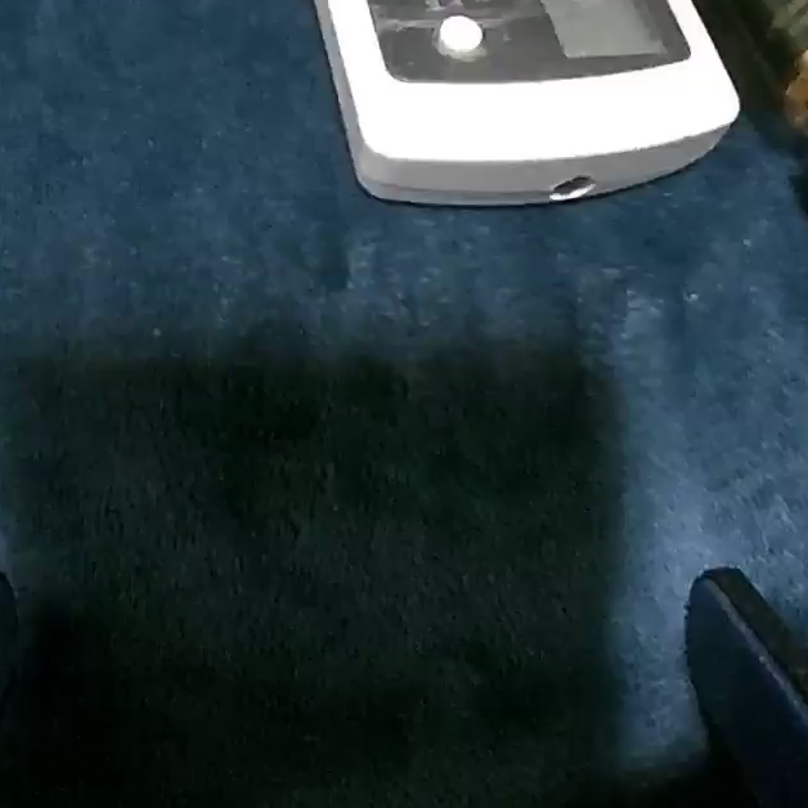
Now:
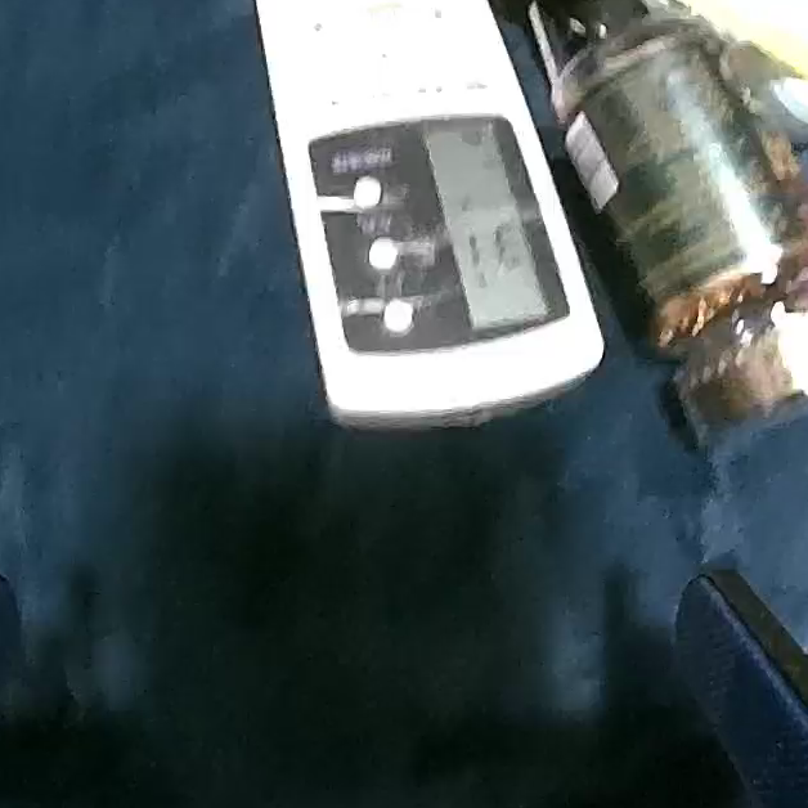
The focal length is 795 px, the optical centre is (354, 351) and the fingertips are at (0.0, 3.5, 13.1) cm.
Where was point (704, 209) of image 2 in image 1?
out of view
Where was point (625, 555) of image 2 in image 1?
[774, 399]
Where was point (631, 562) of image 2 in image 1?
[780, 412]
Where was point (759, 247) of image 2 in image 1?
out of view
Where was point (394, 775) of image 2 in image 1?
[452, 729]
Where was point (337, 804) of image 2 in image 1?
[368, 782]
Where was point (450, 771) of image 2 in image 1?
[536, 723]
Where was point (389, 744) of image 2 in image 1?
[443, 684]
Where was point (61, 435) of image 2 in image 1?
out of view
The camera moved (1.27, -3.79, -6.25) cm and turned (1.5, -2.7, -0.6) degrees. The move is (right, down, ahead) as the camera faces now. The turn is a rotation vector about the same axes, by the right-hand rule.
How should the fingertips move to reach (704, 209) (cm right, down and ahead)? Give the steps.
Same point in image 1: out of view, so can't triangulate
Estimated depth ≈ 16.1 cm
Right of the camera ≈ 7.7 cm
Down from the camera ≈ -3.1 cm
Offset = (right, down, depth) - fingertips = (7.7, -3.1, 16.1) - (0.0, 3.5, 13.1) = (7.7, -6.6, 3.0) cm
Between the fingers? no
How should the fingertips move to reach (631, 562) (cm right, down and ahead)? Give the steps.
Same point in image 1: (780, 412)
Lens distortion: too large to triangulate
Estimated depth ≈ 17.9 cm
Right of the camera ≈ 6.7 cm
Down from the camera ≈ 5.1 cm
Offset = (right, down, depth) - fingertips = (6.7, 5.1, 17.9) - (0.0, 3.5, 13.1) = (6.7, 1.6, 4.8) cm
Between the fingers? no
